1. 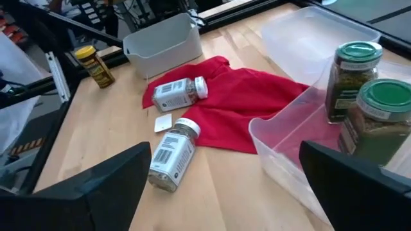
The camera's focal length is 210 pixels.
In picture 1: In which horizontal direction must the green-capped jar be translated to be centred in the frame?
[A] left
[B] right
[A] left

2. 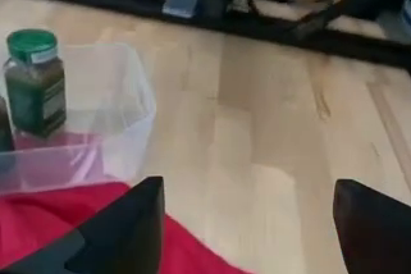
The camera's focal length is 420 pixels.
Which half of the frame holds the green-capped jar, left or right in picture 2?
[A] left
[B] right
[A] left

